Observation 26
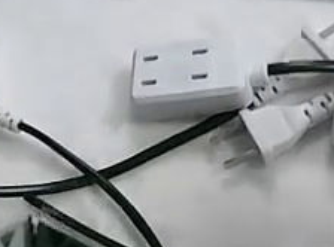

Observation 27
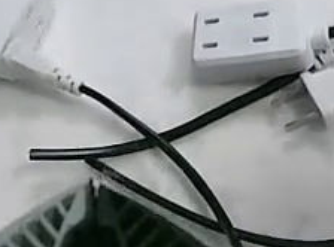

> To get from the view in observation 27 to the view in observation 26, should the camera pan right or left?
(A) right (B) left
(A) right
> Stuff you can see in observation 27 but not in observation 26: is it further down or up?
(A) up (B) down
(B) down
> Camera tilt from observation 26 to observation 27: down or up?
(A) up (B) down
(B) down
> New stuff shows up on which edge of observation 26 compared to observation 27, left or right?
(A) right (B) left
(A) right
